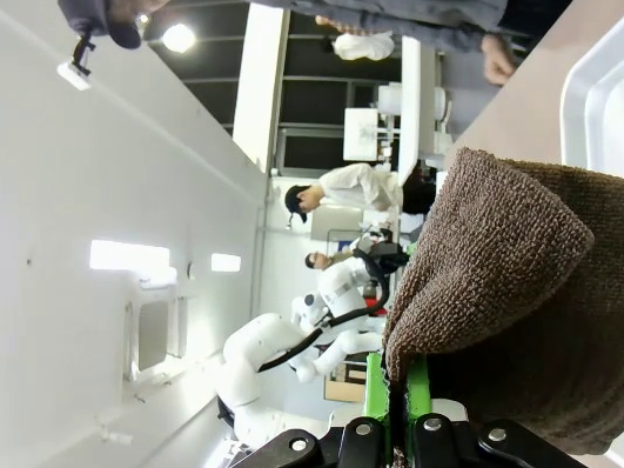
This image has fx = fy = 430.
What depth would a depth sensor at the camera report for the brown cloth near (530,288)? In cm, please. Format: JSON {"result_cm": 10.2}
